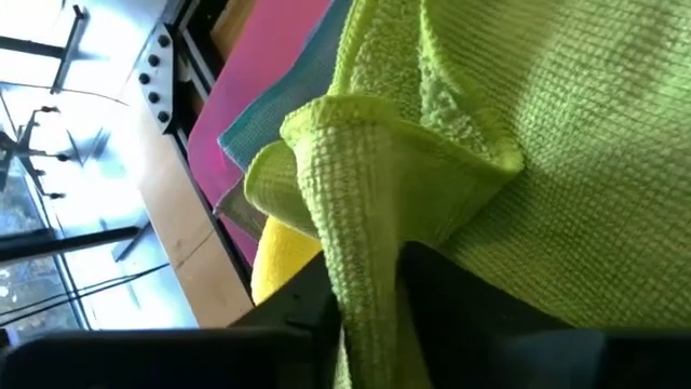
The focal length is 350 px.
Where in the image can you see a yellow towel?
(283, 257)

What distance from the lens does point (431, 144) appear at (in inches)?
3.75

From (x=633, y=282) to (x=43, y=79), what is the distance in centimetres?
350.5

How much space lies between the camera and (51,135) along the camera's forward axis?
2806 mm

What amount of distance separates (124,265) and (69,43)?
158.9cm

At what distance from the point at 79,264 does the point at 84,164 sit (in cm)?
82.1

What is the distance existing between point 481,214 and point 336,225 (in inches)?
2.24

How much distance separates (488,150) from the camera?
0.107 metres

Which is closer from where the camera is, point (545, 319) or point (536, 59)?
point (545, 319)

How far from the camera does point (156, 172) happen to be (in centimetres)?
34.8

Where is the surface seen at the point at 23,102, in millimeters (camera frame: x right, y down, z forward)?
(-2452, -720, 2612)

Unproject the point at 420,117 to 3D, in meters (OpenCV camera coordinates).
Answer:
(0.024, -0.026, 0.115)

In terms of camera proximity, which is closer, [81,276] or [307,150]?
[307,150]

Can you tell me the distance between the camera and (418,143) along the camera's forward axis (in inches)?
3.70

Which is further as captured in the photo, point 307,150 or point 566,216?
point 566,216

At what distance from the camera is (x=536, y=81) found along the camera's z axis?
10.2 centimetres

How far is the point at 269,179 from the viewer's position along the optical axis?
10.9 cm

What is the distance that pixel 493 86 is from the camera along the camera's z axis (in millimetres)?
110

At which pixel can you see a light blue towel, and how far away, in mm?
[283, 99], 174 mm
